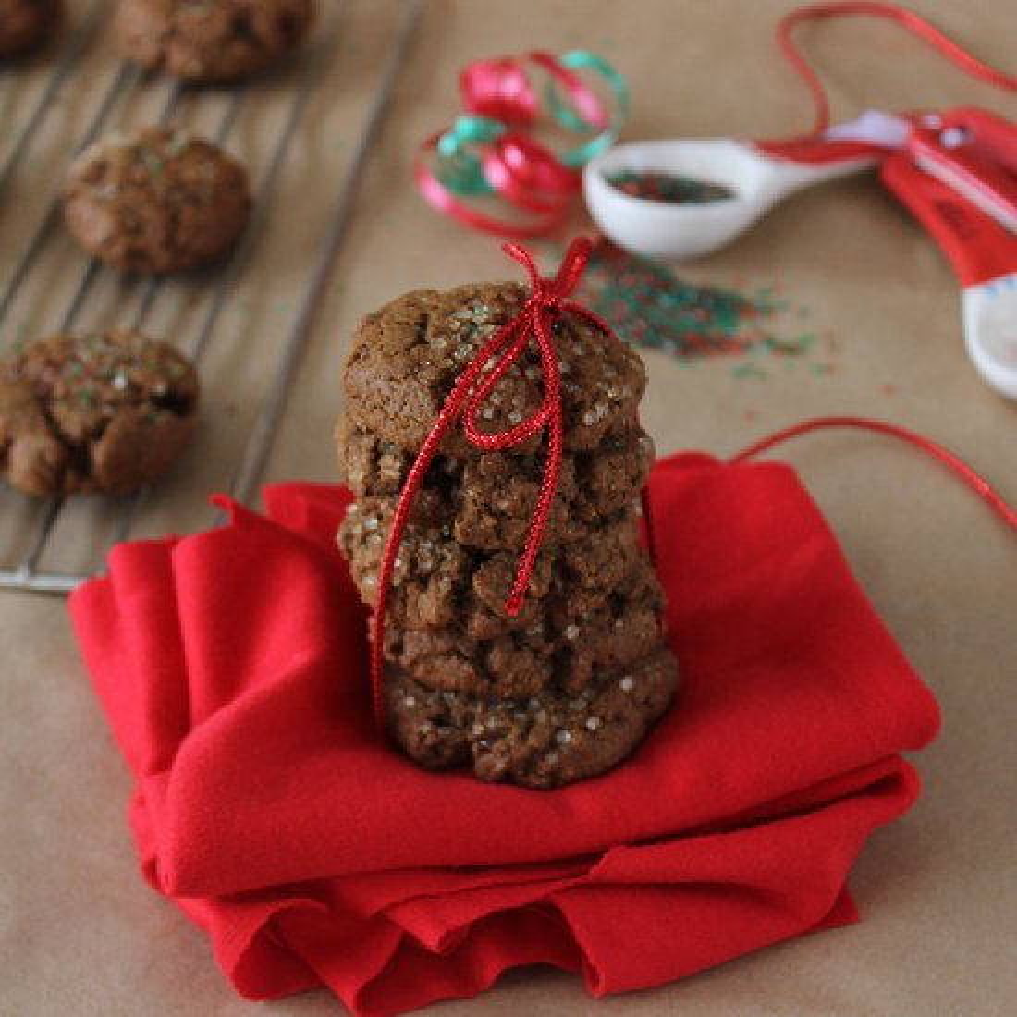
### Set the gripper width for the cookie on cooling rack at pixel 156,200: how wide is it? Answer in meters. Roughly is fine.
0.05

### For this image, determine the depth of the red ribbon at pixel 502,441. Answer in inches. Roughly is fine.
17

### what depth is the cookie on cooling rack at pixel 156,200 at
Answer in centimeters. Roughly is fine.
62

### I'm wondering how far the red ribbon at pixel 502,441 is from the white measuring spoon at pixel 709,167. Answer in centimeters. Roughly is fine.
24

